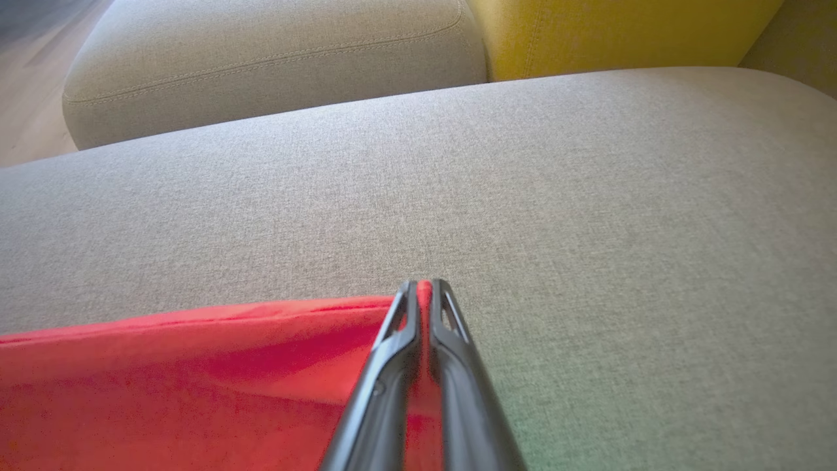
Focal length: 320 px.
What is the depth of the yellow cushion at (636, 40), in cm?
35.8
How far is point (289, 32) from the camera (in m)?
0.38
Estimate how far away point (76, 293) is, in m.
0.17
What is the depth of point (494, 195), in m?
0.18
